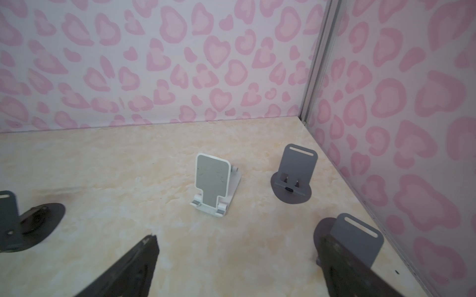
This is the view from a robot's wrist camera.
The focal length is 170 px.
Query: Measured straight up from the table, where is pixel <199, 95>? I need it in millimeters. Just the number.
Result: 68
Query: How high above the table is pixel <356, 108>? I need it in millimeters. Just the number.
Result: 101
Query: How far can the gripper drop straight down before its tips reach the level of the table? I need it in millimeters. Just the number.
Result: 191
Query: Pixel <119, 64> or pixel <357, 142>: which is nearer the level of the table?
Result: pixel <357, 142>
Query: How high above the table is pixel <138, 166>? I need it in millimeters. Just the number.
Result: 0
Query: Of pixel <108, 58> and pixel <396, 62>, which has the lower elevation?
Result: pixel <108, 58>
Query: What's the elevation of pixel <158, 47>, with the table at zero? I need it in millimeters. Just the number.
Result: 196
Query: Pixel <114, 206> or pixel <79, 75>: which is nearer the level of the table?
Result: pixel <114, 206>
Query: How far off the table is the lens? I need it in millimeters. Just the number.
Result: 291
